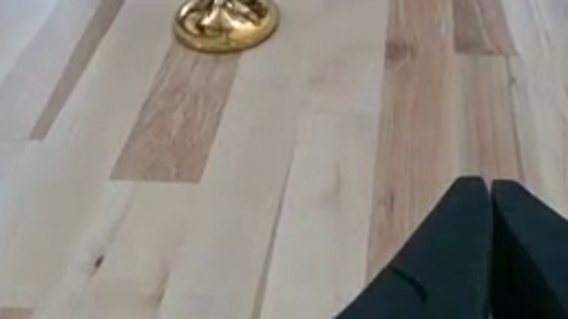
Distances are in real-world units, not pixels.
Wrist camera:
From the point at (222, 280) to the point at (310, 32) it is 188 millimetres.
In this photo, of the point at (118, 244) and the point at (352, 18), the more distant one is the point at (352, 18).
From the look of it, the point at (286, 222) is 356 millimetres from the camera.
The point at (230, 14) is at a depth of 460 millimetres.
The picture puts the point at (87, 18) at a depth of 492 millimetres.
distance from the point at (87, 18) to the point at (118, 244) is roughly 194 millimetres
